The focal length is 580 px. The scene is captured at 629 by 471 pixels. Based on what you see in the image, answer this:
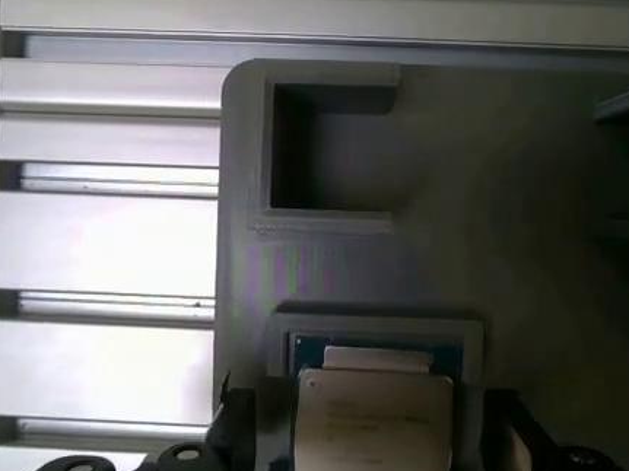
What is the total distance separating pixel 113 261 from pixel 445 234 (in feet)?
0.329

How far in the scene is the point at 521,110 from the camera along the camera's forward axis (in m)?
0.163

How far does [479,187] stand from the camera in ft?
0.539

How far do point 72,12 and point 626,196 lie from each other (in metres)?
0.172

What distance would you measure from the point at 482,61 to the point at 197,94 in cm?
8.6

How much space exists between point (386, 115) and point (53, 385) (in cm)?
13.1

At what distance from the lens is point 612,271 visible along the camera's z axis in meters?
0.164

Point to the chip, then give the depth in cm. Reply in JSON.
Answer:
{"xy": [375, 439], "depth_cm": 15.4}

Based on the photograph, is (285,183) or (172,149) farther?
(172,149)

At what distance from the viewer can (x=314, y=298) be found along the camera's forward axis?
0.166m

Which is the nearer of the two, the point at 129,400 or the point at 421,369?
the point at 421,369

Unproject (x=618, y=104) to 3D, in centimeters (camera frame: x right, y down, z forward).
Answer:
(8.0, -3.5, 15.0)

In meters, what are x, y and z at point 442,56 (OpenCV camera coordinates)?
(0.038, -0.054, 0.171)

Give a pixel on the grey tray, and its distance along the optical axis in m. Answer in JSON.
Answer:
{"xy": [514, 196], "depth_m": 0.164}

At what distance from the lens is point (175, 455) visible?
10.9 centimetres

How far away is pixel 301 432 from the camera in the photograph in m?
0.154

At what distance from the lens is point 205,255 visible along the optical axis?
17.6 cm

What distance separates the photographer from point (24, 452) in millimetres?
181
